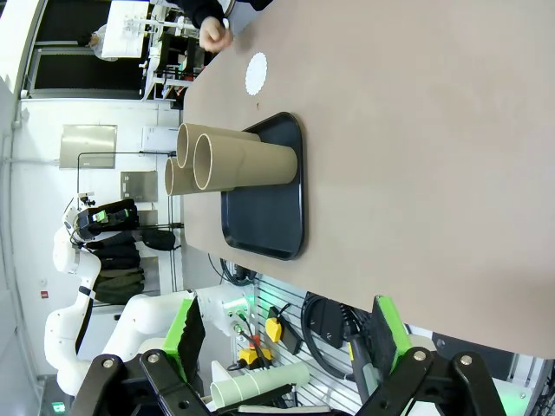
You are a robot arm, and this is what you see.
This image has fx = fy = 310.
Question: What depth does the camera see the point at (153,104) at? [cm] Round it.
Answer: approx. 390 centimeters

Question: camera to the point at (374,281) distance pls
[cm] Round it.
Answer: approx. 40 centimeters

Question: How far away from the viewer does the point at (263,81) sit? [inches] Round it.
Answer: approx. 24 inches

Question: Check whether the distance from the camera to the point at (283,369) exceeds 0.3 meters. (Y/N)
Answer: Y

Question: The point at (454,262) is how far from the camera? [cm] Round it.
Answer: approx. 30 centimeters

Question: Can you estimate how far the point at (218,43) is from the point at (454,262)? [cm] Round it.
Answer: approx. 67 centimeters

